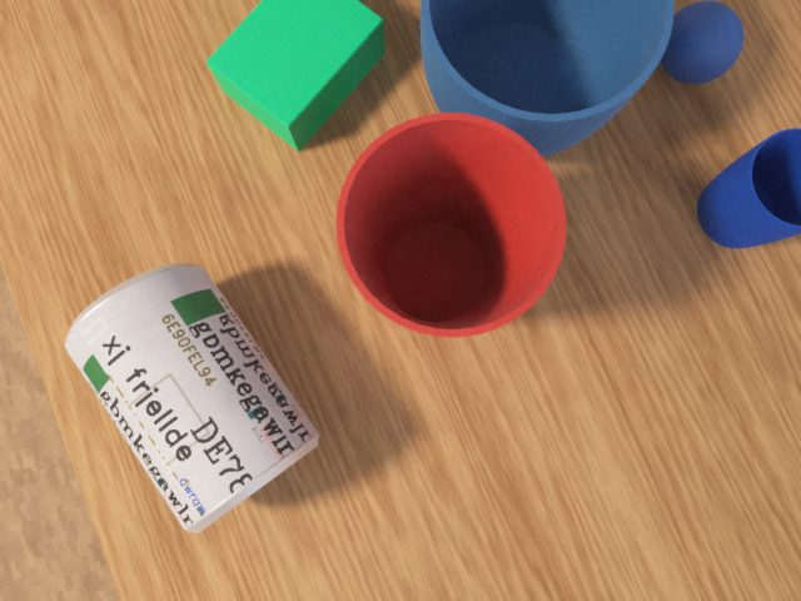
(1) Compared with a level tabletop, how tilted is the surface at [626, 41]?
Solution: ~82 degrees
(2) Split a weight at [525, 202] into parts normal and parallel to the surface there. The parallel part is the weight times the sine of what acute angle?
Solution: ~83 degrees
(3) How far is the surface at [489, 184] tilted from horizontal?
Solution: ~83 degrees
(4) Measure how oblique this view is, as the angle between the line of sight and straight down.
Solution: ~8 degrees
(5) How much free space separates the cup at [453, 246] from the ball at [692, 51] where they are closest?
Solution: ~14 centimetres
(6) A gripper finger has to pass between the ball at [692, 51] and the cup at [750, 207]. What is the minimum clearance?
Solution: ~5 centimetres
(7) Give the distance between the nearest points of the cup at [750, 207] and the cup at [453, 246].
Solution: ~11 centimetres
